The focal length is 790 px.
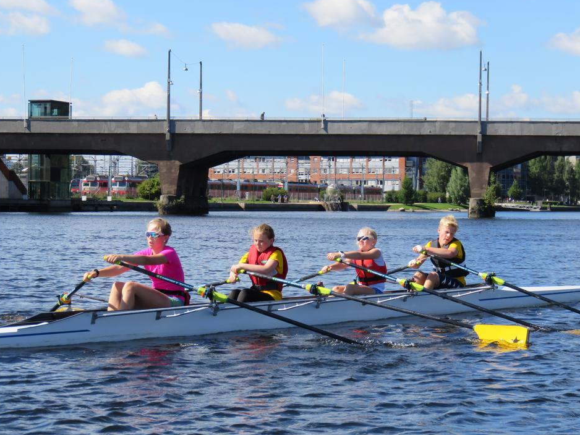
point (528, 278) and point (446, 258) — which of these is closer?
point (446, 258)

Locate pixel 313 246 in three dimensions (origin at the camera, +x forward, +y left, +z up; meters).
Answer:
(34.80, -1.05, -1.27)

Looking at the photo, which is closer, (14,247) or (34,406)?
(34,406)

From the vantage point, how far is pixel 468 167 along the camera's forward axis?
62.8 meters

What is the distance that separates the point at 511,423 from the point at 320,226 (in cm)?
4745

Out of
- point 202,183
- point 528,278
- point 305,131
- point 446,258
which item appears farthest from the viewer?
point 202,183

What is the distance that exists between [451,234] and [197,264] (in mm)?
11887

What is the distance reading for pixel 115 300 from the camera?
11.8 metres

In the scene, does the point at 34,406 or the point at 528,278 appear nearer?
the point at 34,406

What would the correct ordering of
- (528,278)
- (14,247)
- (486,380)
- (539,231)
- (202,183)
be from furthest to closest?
(202,183) → (539,231) → (14,247) → (528,278) → (486,380)

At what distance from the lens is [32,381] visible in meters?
9.91

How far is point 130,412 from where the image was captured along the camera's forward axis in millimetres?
8759

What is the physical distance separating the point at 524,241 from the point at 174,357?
32.4 m

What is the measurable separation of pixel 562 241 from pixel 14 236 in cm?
2807

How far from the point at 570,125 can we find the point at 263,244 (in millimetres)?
52827

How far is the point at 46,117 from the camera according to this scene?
63.0 metres

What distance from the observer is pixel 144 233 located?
145 ft

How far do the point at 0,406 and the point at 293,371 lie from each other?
12.4 ft

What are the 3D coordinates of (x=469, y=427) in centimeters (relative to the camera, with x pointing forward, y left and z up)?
(842, -190, -224)

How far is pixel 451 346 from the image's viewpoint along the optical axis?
12.7 metres

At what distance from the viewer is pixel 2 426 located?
26.9 ft

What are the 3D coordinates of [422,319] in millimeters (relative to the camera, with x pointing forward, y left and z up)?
(15221, -2541, -1969)

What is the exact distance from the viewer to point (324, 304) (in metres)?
13.6
